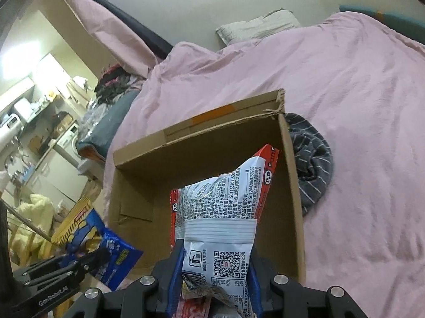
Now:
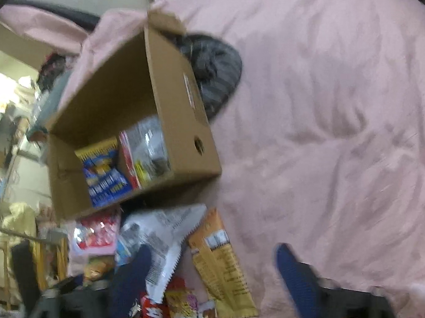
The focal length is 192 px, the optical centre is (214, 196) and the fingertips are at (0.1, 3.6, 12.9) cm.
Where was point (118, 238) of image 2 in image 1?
out of view
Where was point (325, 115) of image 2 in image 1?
[395, 239]
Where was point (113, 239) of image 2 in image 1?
out of view
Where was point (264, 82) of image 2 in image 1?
[352, 192]
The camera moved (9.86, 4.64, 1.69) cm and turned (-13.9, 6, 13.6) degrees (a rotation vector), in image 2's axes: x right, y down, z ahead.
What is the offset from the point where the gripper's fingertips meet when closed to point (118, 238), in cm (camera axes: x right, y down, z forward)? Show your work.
Match in image 1: out of view, so can't triangulate
Estimated depth ≈ 17.7 cm
Right of the camera ≈ -10.0 cm
Down from the camera ≈ 4.4 cm
Offset = (right, down, depth) - fingertips = (-10.0, 4.4, 17.7) - (0.1, 3.6, 12.9) = (-10.1, 0.8, 4.8) cm
If I closed now, would that point be between the fingertips? no
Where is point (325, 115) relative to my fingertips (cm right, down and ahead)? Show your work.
Match in image 1: (395, 239)
Lens distortion: too large to triangulate
Estimated depth ≈ 16.8 cm
Right of the camera ≈ 12.0 cm
Down from the camera ≈ -8.6 cm
Offset = (right, down, depth) - fingertips = (12.0, -8.6, 16.8) - (0.1, 3.6, 12.9) = (11.9, -12.2, 3.9) cm
If I closed now, would that point be between the fingertips? no
